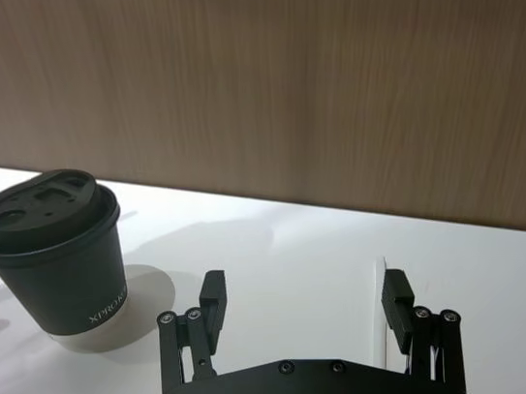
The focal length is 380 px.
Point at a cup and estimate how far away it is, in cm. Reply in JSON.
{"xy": [51, 251], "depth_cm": 22.3}
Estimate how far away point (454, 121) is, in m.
0.34
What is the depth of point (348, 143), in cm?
38.3
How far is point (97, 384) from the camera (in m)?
0.25
